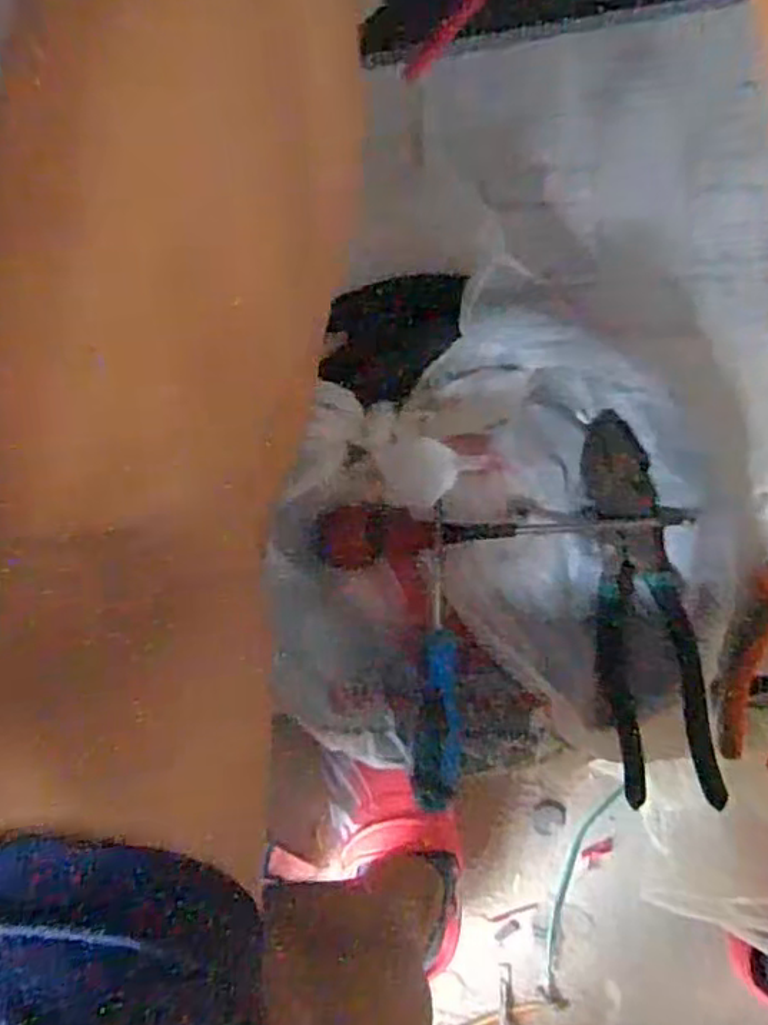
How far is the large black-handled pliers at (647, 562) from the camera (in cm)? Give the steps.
Opposite edges: (637, 437), (708, 803)
Real span across the line of sight ≈ 22.8 cm
Span in the image = sqrt((708 - 637)^2 + (803 - 437)^2) = 373 px
Focal length ≈ 800 px
Distance from the camera = focal length * real span / span in the image = 800 * 22.8 / 373 = 48.9 cm
